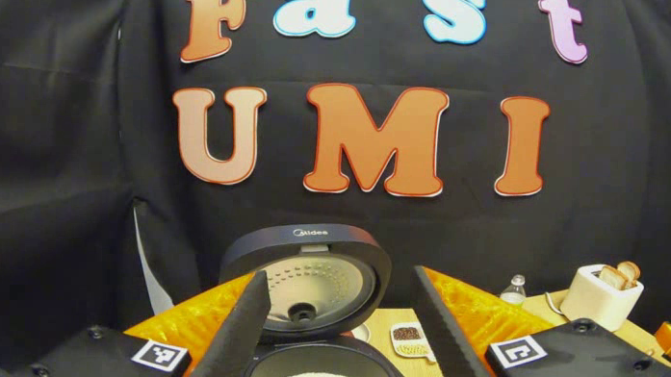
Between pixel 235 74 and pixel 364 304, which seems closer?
pixel 364 304

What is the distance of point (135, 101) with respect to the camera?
837mm

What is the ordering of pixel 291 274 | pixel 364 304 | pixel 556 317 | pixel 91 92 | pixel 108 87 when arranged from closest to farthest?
pixel 291 274 < pixel 364 304 < pixel 556 317 < pixel 91 92 < pixel 108 87

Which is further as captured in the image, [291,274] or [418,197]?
[418,197]

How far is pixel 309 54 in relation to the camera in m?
0.757

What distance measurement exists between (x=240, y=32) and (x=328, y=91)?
347 mm

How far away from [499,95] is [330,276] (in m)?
0.708

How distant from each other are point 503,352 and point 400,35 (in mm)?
856

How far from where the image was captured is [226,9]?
745 millimetres

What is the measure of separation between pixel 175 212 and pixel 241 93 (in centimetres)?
52.5

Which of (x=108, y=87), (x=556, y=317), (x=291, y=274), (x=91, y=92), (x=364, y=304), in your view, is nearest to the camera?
(x=291, y=274)

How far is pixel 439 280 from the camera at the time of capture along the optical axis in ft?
0.424

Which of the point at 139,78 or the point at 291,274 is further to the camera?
the point at 139,78

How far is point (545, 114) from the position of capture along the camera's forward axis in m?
0.732

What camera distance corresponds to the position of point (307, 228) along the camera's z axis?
0.347 metres

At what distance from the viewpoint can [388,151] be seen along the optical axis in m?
0.781

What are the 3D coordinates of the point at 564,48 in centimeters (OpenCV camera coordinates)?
(74.3, -46.7, 68.1)

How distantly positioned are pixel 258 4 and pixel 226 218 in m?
0.747

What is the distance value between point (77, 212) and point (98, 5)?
0.776m

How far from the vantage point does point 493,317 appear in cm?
9.3

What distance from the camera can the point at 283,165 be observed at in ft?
2.684

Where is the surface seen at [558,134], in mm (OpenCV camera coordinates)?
(675, -155, 738)

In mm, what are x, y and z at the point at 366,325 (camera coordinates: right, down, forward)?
(80, 419, 746)
